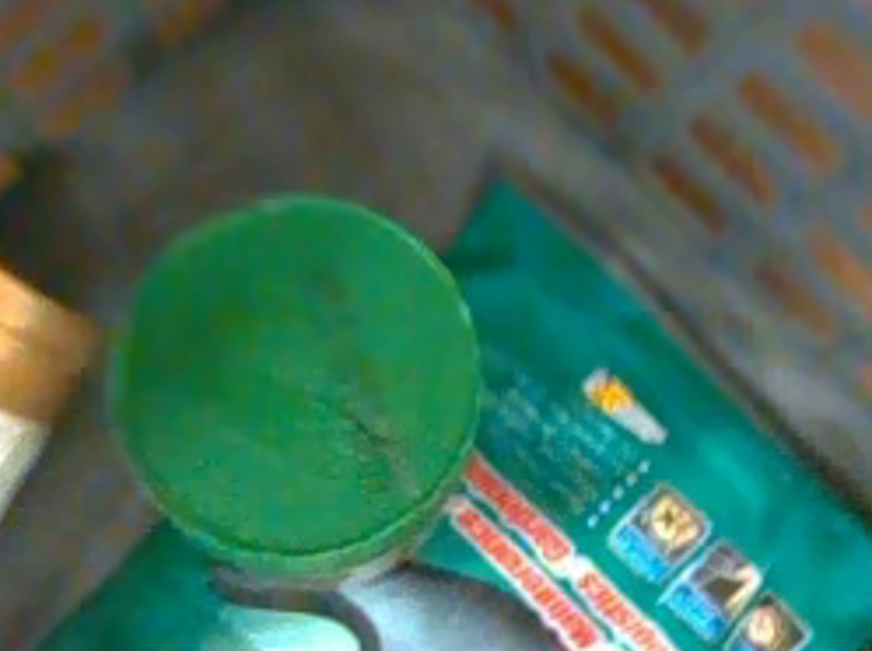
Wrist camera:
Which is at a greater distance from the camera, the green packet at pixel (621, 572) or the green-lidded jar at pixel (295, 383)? The green packet lies farther out.
